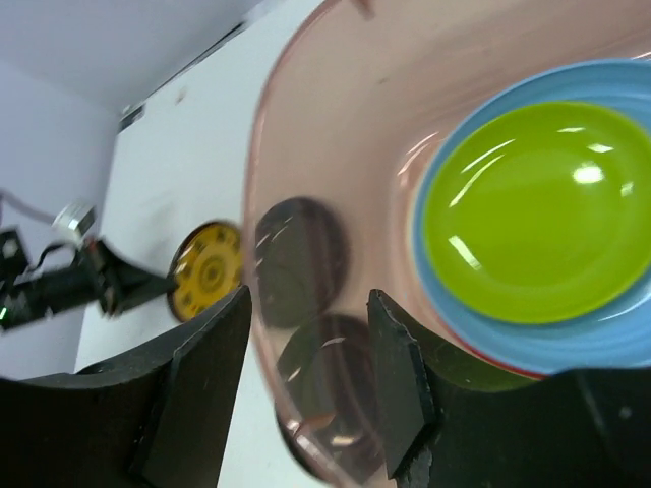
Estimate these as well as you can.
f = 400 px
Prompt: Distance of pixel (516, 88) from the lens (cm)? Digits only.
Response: 28.1

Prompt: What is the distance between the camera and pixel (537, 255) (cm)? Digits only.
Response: 25.4

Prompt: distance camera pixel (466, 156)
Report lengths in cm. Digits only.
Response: 30.0

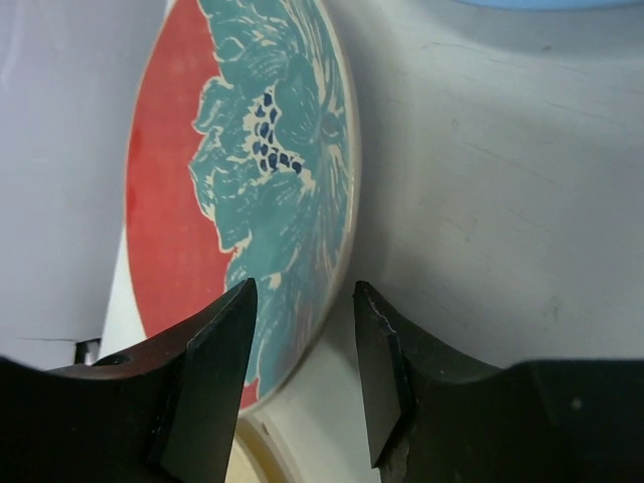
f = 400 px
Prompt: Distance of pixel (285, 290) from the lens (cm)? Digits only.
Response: 16.5

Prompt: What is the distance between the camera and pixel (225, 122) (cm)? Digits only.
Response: 20.2

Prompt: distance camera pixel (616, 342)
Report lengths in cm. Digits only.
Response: 9.2

